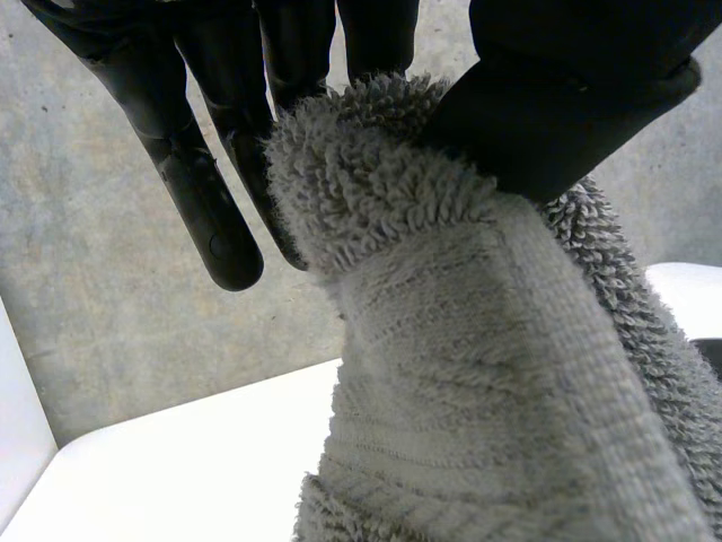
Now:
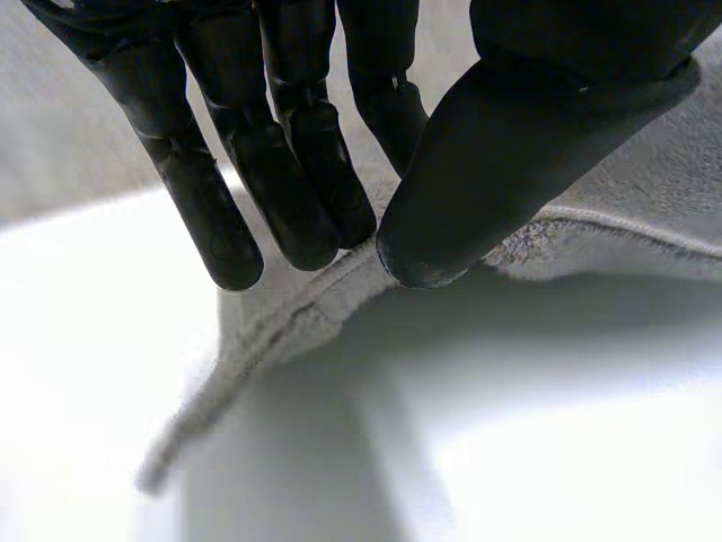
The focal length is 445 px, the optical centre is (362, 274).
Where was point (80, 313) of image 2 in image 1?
[198, 501]
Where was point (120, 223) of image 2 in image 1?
[202, 420]
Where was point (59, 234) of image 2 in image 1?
[153, 429]
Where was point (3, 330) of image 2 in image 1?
[141, 515]
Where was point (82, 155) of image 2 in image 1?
[174, 364]
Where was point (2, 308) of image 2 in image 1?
[132, 497]
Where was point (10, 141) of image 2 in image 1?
[126, 357]
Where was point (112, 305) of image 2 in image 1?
[221, 495]
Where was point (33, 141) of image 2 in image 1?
[142, 356]
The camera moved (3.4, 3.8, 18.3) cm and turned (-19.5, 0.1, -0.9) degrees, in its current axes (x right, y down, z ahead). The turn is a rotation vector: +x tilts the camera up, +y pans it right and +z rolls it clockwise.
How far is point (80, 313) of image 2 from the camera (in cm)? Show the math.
Match in image 1: (198, 501)
Lens distortion: small
With the camera's turn undone = (198, 501) rotated by (19.5, -0.1, 0.9) degrees = (212, 331)
Parallax in x = 212 − 80 = 132 px
Pixels from centre = 212 − 362 = -150 px
Depth = (focal length × move right − pixels from centre × move ahead) ÷ parallax = (445 × 3.4 − (-150) × 18.3) ÷ 132 = (1513 − (-2745)) ÷ 132 = 4258 ÷ 132 = 32.3 cm
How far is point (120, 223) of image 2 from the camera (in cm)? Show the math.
Match in image 1: (202, 420)
Lens distortion: small
With the camera's turn undone = (202, 420) rotated by (19.5, -0.1, 0.9) degrees = (208, 261)
Parallax in x = 208 − 120 = 88 px
Pixels from centre = 208 − 362 = -154 px
Depth = (focal length × move right − pixels from centre × move ahead) ÷ parallax = (445 × 3.4 − (-154) × 18.3) ÷ 88 = (1513 − (-2818.2)) ÷ 88 = 4331.2 ÷ 88 = 49.2 cm
